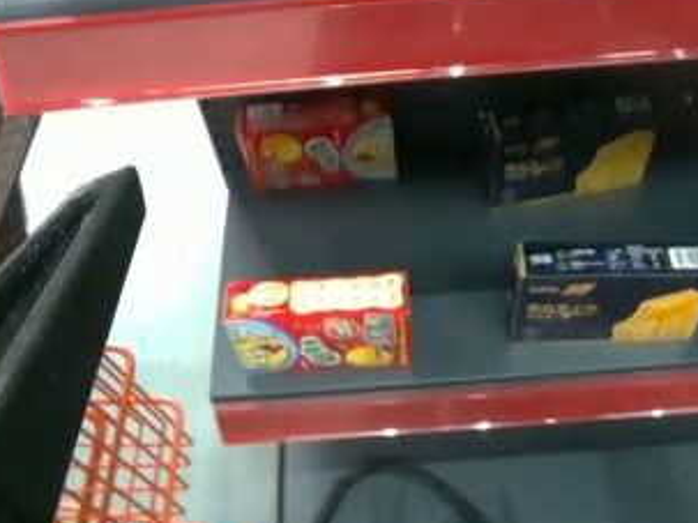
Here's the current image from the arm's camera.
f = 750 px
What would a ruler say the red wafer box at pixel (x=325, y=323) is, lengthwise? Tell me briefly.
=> The overall length of the red wafer box at pixel (x=325, y=323) works out to 159 mm.
